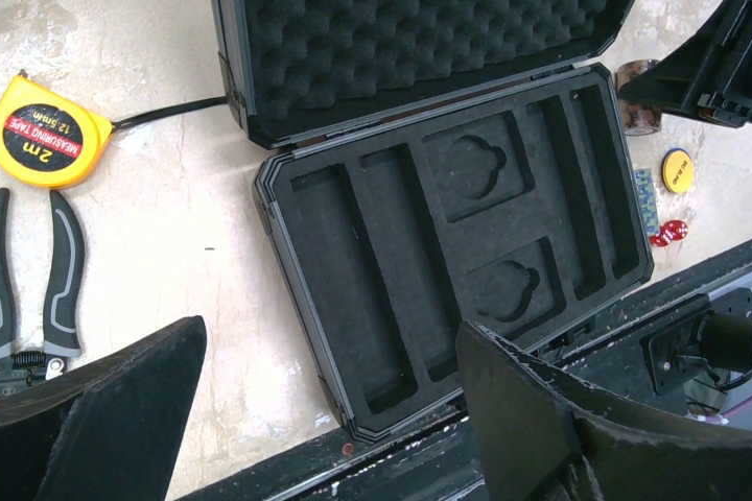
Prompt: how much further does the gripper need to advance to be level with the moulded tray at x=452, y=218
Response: 17.3 centimetres

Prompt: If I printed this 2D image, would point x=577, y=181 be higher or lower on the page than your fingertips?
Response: Higher

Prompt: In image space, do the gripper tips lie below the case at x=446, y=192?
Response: Yes

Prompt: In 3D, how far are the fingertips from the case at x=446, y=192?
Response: 23.4 centimetres

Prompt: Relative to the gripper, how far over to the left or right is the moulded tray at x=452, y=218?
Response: Right 8.5 centimetres

